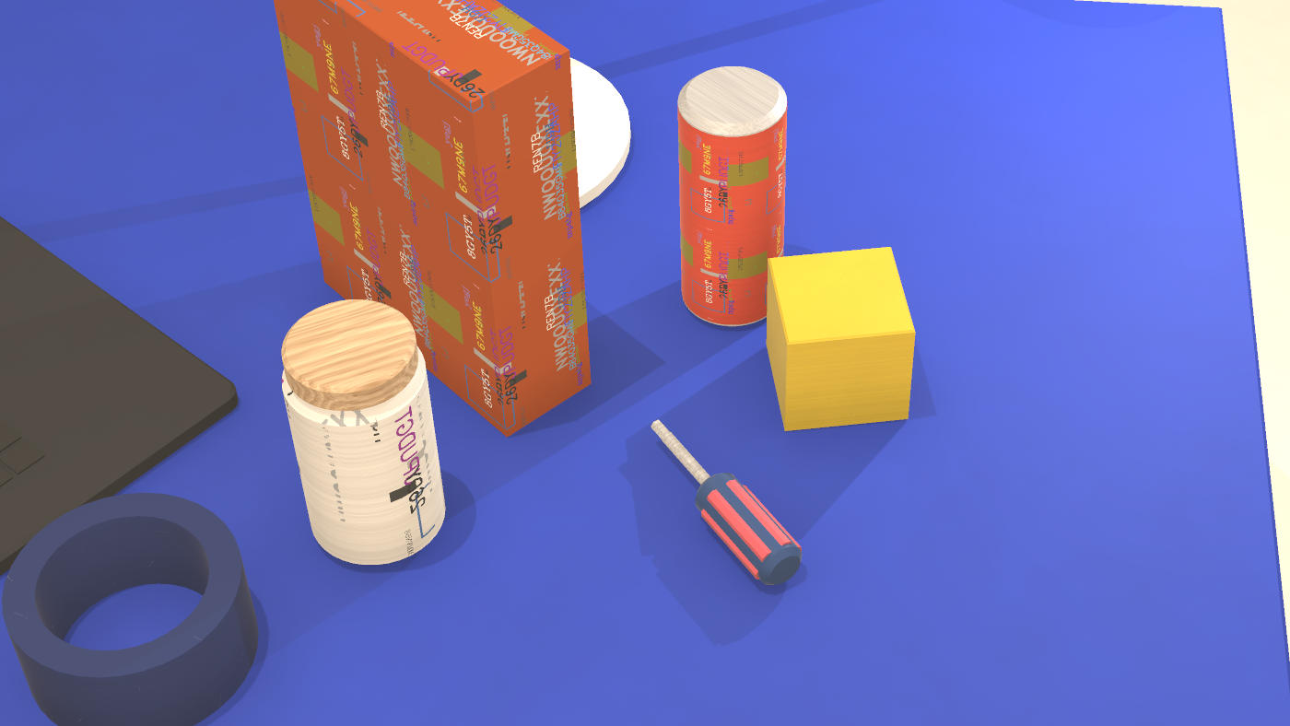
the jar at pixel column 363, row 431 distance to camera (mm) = 937
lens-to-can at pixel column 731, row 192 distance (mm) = 1046
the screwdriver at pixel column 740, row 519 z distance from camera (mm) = 991
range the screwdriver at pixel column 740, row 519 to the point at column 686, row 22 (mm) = 421
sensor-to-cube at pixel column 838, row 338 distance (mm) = 1020
